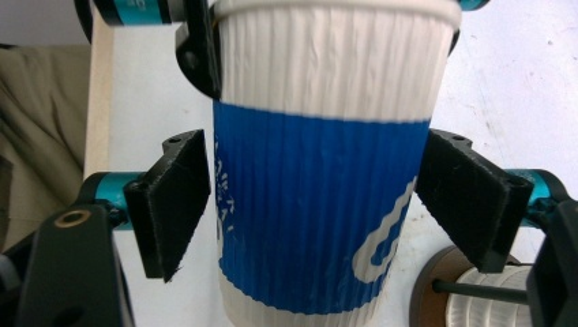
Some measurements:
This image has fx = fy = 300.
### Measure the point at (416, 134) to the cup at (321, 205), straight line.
2.6cm

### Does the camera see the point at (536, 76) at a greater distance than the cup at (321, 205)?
yep

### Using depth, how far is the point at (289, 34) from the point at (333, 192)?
3.2cm

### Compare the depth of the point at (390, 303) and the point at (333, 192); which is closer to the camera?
the point at (333, 192)

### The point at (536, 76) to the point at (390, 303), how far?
27.1cm

